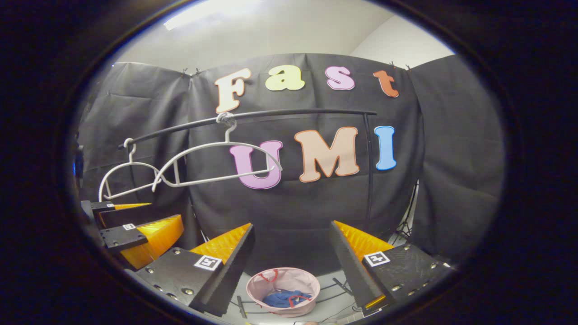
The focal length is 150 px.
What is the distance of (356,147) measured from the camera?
29.14 inches

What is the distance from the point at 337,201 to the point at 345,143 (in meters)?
0.370

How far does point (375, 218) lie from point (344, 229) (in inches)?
34.44

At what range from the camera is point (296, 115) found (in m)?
0.736

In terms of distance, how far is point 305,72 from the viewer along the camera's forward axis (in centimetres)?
71.5

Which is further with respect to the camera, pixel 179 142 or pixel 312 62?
pixel 312 62

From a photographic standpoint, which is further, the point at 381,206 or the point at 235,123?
the point at 381,206

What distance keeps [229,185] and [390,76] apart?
4.590 feet

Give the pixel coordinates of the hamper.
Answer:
(289, 280)

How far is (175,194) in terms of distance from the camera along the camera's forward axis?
0.640 metres

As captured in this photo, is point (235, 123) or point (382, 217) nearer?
point (235, 123)

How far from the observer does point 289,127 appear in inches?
29.22

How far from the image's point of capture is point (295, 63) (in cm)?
71.3

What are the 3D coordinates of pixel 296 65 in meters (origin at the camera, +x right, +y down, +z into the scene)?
(0.035, -0.726, 0.713)

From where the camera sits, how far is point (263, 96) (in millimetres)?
739

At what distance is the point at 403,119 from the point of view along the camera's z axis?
0.705 m

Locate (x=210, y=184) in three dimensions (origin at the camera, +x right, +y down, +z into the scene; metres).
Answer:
(-0.473, 0.128, 0.752)

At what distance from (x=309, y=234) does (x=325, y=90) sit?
0.976 metres
